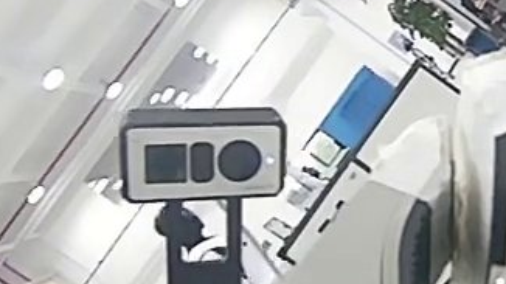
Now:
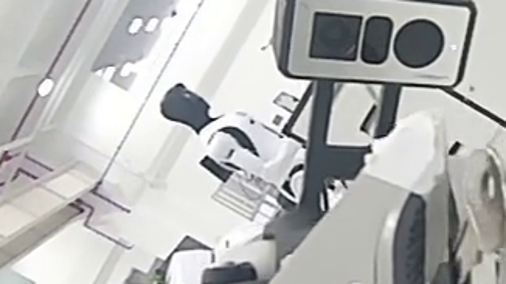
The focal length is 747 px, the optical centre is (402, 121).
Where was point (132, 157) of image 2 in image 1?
[113, 273]
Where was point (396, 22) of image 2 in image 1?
moved
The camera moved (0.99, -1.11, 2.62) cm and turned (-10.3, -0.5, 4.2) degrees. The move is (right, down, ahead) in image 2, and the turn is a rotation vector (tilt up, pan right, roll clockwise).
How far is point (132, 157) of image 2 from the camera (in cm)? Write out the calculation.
In image 1: (113, 273)
Lens distortion: small
Without the rotation = (113, 273) rotated by (10.3, 0.5, -4.2) degrees = (134, 156)
Disparity in x = 134 - 132 = 2 px, too small to triangulate
Estimated depth: about 691.9 cm
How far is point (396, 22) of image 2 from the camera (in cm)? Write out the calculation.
In image 1: it moved, so can't triangulate
Estimated depth: about 26.6 cm
